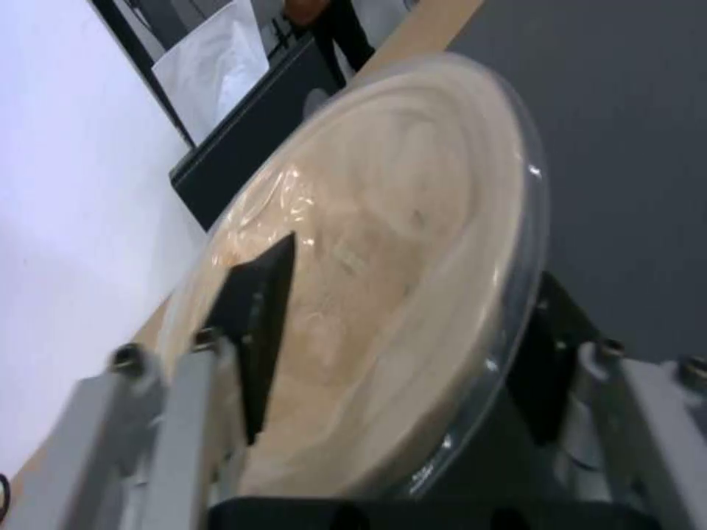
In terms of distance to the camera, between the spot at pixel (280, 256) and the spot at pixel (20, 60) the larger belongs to the spot at pixel (20, 60).
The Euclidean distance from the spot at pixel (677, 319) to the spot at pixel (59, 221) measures 58.0 centimetres.
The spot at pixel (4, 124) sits 41.0 centimetres from the camera.
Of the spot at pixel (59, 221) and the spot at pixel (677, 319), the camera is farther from the spot at pixel (59, 221).
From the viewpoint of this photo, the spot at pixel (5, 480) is 39.8 centimetres away.
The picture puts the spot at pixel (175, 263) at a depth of 51.2 centimetres.
